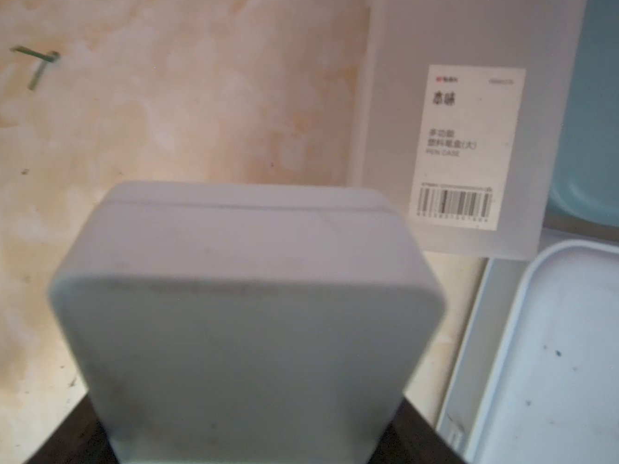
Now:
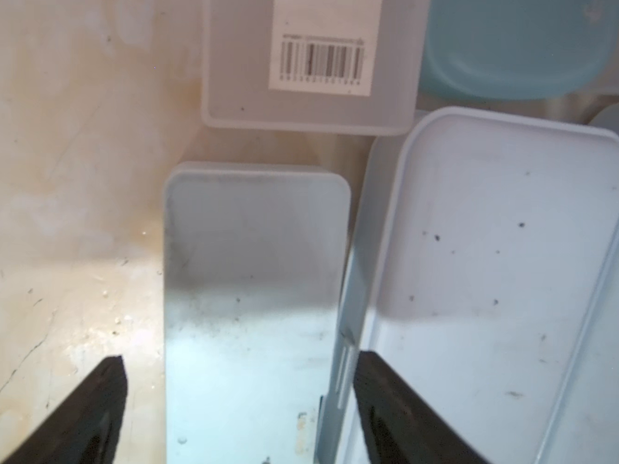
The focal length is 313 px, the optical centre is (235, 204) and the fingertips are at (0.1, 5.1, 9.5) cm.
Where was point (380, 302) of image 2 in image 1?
[495, 400]
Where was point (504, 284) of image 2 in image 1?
out of view
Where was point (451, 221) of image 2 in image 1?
[575, 340]
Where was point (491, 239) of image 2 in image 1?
[618, 363]
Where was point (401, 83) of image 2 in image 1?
[526, 221]
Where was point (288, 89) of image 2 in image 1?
[423, 223]
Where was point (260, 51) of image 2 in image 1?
[402, 193]
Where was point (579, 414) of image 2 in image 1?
out of view
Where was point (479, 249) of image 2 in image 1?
[605, 369]
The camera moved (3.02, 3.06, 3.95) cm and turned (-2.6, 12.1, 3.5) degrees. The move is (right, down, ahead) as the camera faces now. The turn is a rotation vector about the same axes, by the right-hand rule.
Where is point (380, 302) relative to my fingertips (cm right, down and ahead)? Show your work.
Same point in image 1: (495, 400)
Lens distortion: small, but non-square pixels can throw off triangulation
Depth by eye ≈ 11.0 cm
Right of the camera ≈ 5.1 cm
Down from the camera ≈ 3.2 cm
Offset = (right, down, depth) − fingertips = (5.1, 3.2, 11.0) − (0.1, 5.1, 9.5) = (5.0, -1.9, 1.5) cm
Is that point where the fingertips would close? no
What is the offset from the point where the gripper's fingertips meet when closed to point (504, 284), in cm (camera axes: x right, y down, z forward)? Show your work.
Same point in image 1: out of view, so can't triangulate
Depth by eye ≈ 11.1 cm
Right of the camera = (x − centre x) × depth ÷ focal length = (504 − 235) × 11.1 ÷ 313 = 9.5 cm
Down from the camera = (y − centre y) × depth ÷ focal length = (284 − 204) × 11.1 ÷ 313 = 2.8 cm
Offset = (right, down, depth) − fingertips = (9.5, 2.8, 11.1) − (0.1, 5.1, 9.5) = (9.4, -2.3, 1.6) cm
Is that point where the fingertips would close? no
